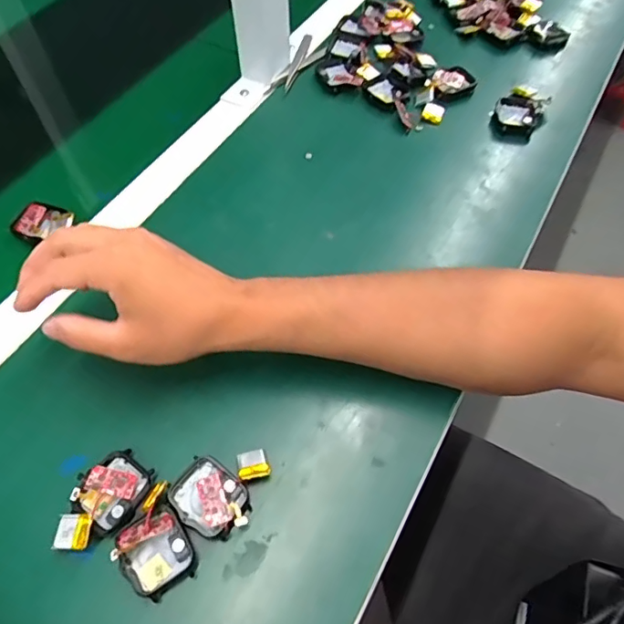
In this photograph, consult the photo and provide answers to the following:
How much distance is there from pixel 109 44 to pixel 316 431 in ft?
2.27

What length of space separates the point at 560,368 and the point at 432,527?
0.33 metres

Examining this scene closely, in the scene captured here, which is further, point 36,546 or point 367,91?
point 367,91

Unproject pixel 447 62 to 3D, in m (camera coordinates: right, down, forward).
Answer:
(0.145, -0.267, 0.552)

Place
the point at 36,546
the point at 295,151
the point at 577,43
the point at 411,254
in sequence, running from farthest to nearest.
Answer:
the point at 577,43 > the point at 295,151 > the point at 411,254 > the point at 36,546

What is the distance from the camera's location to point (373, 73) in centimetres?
53.3

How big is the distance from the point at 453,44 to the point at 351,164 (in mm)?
217

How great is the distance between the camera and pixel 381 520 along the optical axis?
0.32 metres

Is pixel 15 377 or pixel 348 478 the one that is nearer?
pixel 348 478

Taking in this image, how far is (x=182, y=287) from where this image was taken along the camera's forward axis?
12.30 inches

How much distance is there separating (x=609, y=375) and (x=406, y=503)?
5.90 inches

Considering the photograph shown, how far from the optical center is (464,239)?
0.44 m

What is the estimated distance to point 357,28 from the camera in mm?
576

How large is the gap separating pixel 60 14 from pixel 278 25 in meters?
0.41

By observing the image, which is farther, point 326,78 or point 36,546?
point 326,78

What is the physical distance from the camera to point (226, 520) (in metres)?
0.31

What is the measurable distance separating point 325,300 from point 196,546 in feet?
0.55

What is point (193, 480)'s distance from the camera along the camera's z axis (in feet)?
1.07

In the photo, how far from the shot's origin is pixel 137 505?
31.7 centimetres

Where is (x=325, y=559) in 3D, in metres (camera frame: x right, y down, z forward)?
(0.008, 0.148, 0.309)

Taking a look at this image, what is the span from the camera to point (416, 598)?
557 millimetres

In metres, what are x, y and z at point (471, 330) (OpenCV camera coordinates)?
(0.100, 0.012, 0.324)

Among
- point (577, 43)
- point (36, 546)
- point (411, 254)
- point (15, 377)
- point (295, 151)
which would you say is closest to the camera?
point (36, 546)
